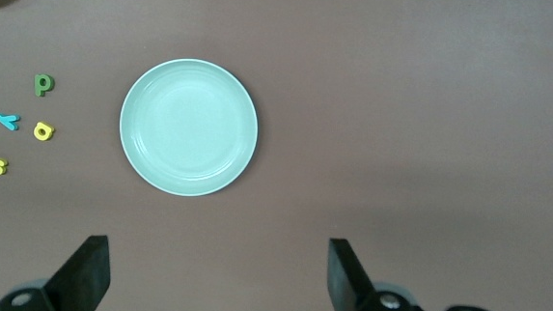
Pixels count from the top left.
What's the approach distance from the fingertips to the plate at (187, 118) (cm)?
39.5 cm
From the wrist cam's point of view, where is the plate at (187, 118) relative to the gripper's aim, horizontally and vertically (cm)?
7.3 cm to the left, then 0.3 cm up
